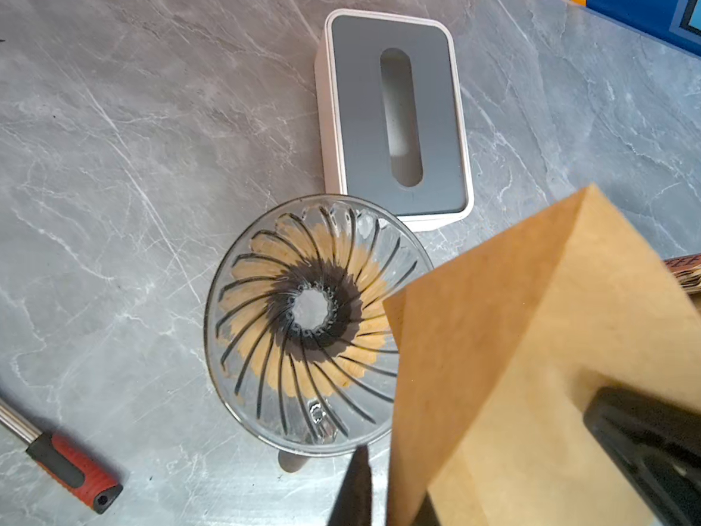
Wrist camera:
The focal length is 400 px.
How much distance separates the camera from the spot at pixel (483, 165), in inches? Depth: 16.9 inches.
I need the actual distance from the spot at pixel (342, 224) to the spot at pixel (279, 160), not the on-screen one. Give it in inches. approx 7.7 inches
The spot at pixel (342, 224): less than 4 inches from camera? no
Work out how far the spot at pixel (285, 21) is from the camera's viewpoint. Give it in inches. Depth: 15.3 inches.
